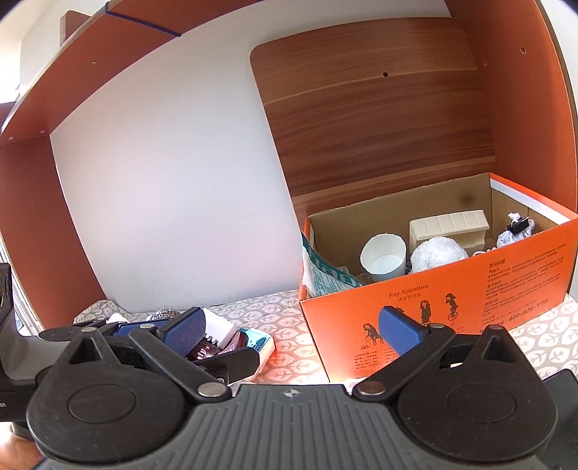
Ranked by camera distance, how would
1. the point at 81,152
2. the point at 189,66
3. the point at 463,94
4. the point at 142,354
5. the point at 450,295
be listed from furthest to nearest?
the point at 81,152 > the point at 189,66 > the point at 463,94 > the point at 450,295 > the point at 142,354

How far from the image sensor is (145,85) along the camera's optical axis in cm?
34.9

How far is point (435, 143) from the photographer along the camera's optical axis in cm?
32.9

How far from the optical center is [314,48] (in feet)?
0.971

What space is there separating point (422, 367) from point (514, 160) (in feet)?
1.235

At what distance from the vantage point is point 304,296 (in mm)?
215

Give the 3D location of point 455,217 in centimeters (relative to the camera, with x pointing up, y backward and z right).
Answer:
(4.0, -31.4, 21.4)

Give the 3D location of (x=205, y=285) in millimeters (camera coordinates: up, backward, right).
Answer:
(-68, -481, -162)

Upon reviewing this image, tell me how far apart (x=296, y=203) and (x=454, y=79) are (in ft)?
1.009

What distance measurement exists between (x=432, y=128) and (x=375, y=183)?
0.120 meters

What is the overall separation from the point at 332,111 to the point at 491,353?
339 mm

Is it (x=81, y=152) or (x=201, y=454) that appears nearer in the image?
(x=201, y=454)

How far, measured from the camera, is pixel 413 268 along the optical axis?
0.314 meters

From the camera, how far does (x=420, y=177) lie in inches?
13.81

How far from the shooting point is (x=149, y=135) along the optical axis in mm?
384

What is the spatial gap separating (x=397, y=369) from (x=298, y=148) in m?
0.336

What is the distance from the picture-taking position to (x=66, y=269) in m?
0.447

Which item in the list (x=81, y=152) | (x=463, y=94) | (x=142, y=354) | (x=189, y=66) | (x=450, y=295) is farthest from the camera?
(x=81, y=152)

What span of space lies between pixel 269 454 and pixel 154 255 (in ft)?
1.665

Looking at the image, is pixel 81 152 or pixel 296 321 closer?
pixel 296 321

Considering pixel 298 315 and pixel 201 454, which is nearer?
pixel 201 454

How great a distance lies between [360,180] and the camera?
363 millimetres

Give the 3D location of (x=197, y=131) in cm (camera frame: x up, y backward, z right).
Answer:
(17.9, -37.5, -14.7)
